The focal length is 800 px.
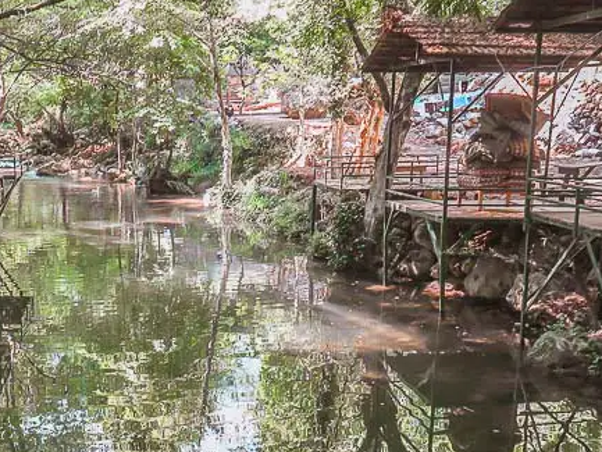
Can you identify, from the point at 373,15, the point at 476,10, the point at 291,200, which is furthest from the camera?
the point at 291,200

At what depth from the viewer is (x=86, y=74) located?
17.3 meters

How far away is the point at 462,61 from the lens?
1410 cm

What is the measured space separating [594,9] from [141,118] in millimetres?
27599

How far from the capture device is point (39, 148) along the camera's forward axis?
147ft

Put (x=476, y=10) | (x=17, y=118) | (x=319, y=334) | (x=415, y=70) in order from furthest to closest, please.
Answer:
(x=17, y=118) > (x=415, y=70) > (x=319, y=334) > (x=476, y=10)

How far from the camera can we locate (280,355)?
37.4 ft

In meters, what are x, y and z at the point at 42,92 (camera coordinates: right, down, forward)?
(-12.44, -6.44, 37.08)

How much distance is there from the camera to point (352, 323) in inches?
529

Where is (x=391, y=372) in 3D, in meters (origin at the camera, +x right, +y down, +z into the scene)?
(1.18, 1.96, 10.94)

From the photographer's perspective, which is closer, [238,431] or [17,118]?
[238,431]

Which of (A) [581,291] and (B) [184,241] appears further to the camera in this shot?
(B) [184,241]

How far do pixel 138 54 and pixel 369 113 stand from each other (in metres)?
8.61

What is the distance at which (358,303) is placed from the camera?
14851 millimetres

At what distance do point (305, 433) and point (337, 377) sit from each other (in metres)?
1.97

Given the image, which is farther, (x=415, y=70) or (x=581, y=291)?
(x=415, y=70)

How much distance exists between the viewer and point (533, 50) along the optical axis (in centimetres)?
1382

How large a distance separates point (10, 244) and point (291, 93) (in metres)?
15.0

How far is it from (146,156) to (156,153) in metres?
0.97

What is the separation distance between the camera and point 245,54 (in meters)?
36.1

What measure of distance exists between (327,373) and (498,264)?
537 cm

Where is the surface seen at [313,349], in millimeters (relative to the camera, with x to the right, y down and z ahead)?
(159, 1801, 11694)

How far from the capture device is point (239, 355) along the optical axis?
1132 cm
